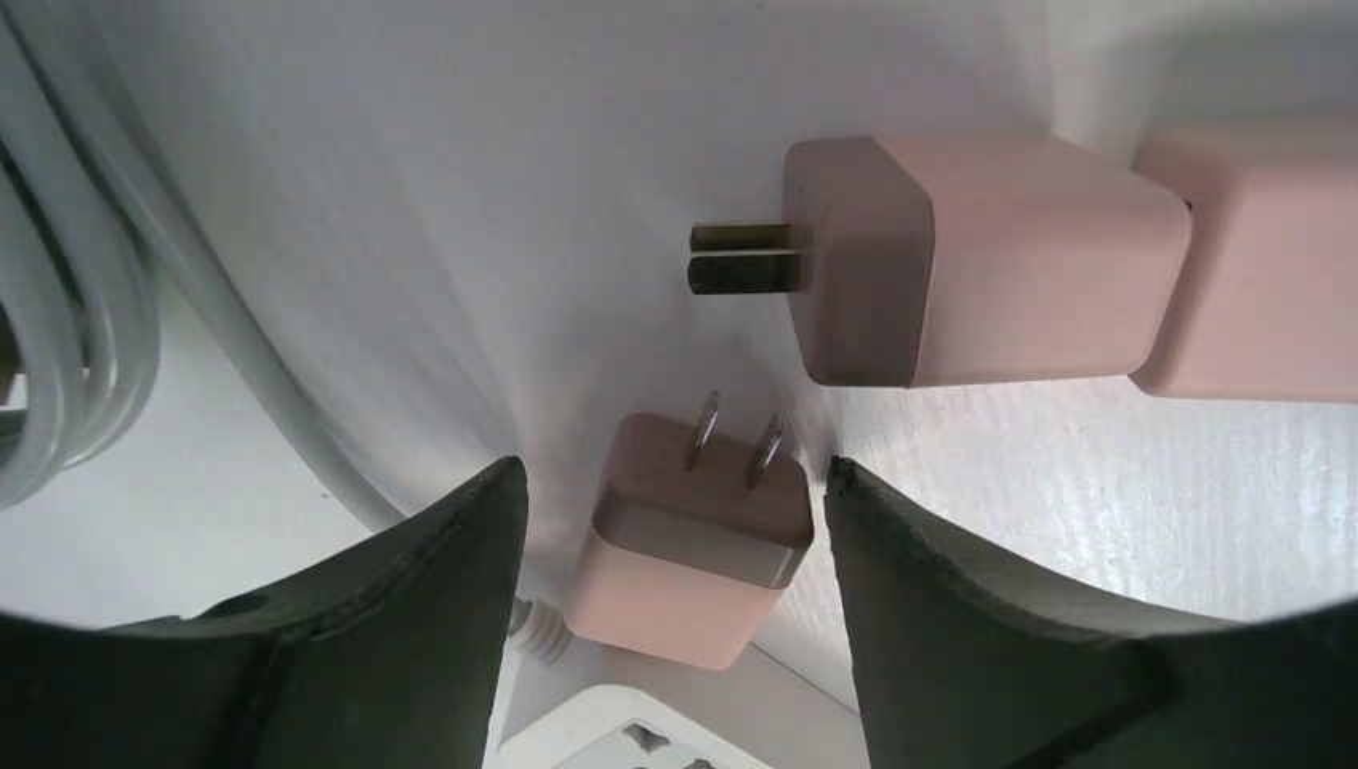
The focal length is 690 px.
Find the true width of the pink adapter seen at (700, 527). Answer: Looks like 4.0 centimeters.
If you measured straight from the pink adapter seen at (700, 527) to the white power strip seen at (615, 708) with a ruler, what would you get? Answer: They're about 5.5 centimeters apart.
How far does the camera sit from the white power strip seen at (615, 708)? Answer: The white power strip seen at (615, 708) sits about 15.2 centimeters away.
What's the z-distance of the pink adapter seen at (700, 527) from the camera? Answer: Somewhere near 12.8 centimeters.
